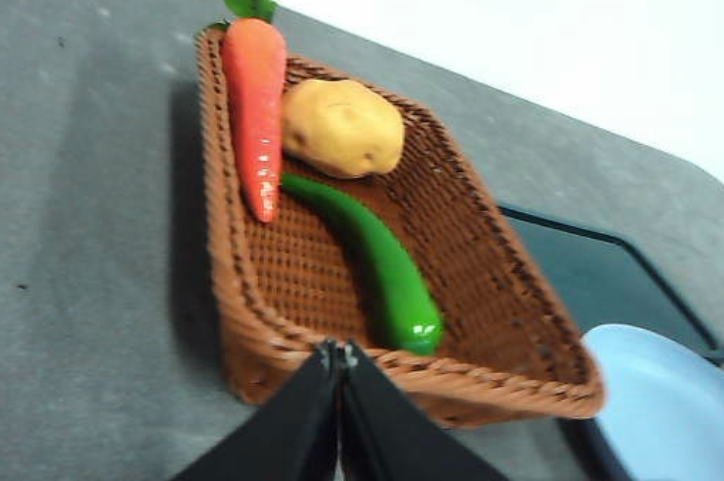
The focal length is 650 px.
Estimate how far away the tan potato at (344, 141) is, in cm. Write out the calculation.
Physical span ~ 6.8 cm
Endpoints: (344, 80), (344, 178)
Span in pixels = 178 - 80 = 98 px
Depth = focal length * physical span / span in pixels = 650 * 6.8 / 98 = 45.1 cm
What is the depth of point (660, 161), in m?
1.03
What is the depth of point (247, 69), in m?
0.41
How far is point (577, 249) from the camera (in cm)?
57.9
